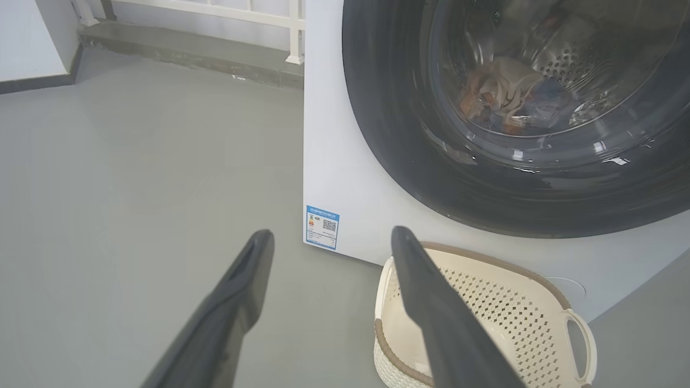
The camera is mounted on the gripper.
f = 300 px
Say how far the low step @ [195, 63] is from the spot at [337, 260]. Report lengths in millimetres. Digits only.

1054

Say how far the spot at [107, 335] is from the clothes @ [511, 94]. Report lengths in millimetres. Digits only.

743

Say how far the spot at [62, 258] is from the spot at [75, 116]. Report lengths in millimetres. Digits only.

624

Say how far the spot at [325, 295] is from the spot at [317, 56]. Report lengths in millimetres. Digits only.

413

Where along the depth axis is the spot at [317, 56], counting from the camera? Report lengths in millimetres. Digits only.

362

Is the clothes @ [511, 94] at less than 800 millimetres from the camera? Reply YES or NO.

YES

From the camera, how far is the spot at [75, 116]? Report lengths in millimetres. Digits only.

922

The spot at [325, 295] is how far from the camera? Report lengths in millimetres. Digits only.

559

